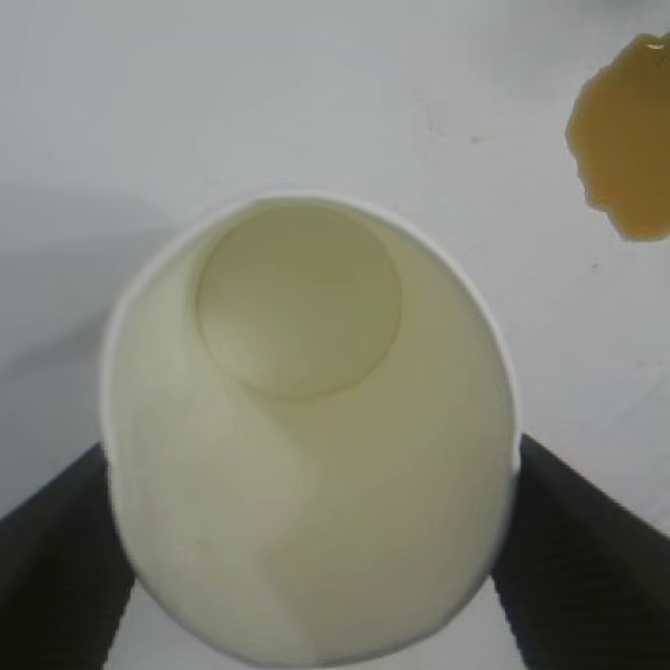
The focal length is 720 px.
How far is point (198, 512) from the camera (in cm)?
13.2
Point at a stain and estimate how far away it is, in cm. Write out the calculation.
Location: (669, 133)
Endpoints: (662, 36), (662, 237)
Span in pixels = 237 - 36 = 201 px
Real span ≈ 6.9 cm
Depth = focal length · real span / span in pixels = 720 · 6.9 / 201 = 24.7 cm
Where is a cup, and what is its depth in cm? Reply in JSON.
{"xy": [306, 447], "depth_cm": 16.9}
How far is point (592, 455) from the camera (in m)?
0.272
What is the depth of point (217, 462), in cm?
14.9
